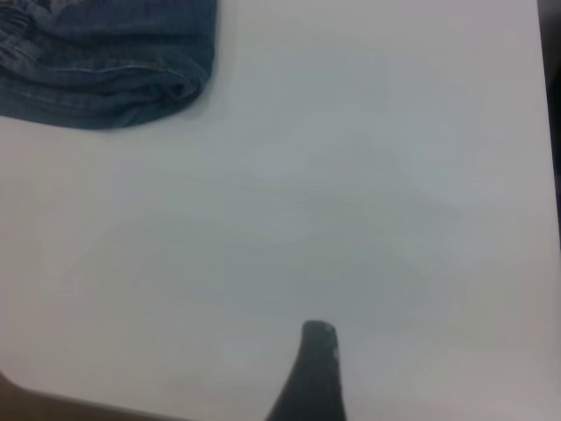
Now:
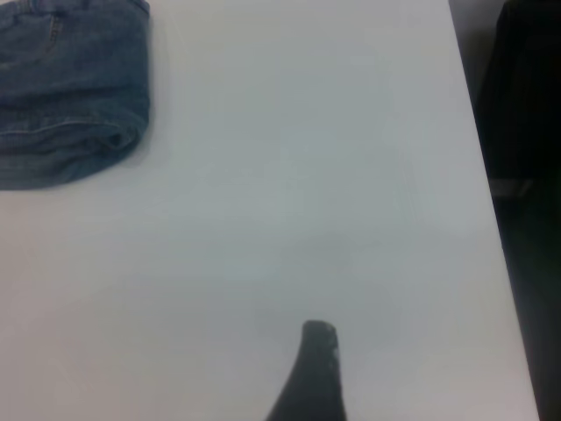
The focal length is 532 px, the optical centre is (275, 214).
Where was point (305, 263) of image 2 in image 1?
[353, 238]
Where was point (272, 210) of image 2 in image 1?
[325, 180]
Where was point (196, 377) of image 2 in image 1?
[233, 336]
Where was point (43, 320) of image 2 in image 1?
[91, 260]
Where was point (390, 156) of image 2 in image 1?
[455, 138]
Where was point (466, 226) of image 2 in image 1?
[527, 221]
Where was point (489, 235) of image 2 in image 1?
[550, 233]
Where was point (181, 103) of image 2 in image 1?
[245, 58]
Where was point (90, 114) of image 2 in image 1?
[155, 60]
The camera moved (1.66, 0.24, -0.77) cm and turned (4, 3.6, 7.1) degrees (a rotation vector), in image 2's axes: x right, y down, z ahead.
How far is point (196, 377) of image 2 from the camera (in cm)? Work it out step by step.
Same point in image 1: (233, 336)
Lens distortion: small
Corrected for the turn = (233, 336) rotated by (-4, -3.6, -7.1) degrees = (216, 383)
Disparity in x = 216 - 196 = 20 px
Pixels from centre = 216 - 275 = -59 px
Depth = (focal length * move right - pixels from centre * move ahead) / disparity = (532 * 1.66 - (-59) * (-0.77)) / 20 = (883.12 - 45.43) / 20 = 837.69 / 20 = 41.9 cm
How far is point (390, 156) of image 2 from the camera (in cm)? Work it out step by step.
Same point in image 1: (455, 138)
Lens distortion: small
Corrected for the turn = (455, 138) rotated by (-4, -3.6, -7.1) degrees = (409, 158)
Disparity in x = 409 - 390 = 19 px
Pixels from centre = 409 - 275 = 134 px
Depth = (focal length * move right - pixels from centre * move ahead) / disparity = (532 * 1.66 - 134 * (-0.77)) / 19 = (883.12 - (-103.18)) / 19 = 986.3 / 19 = 51.9 cm
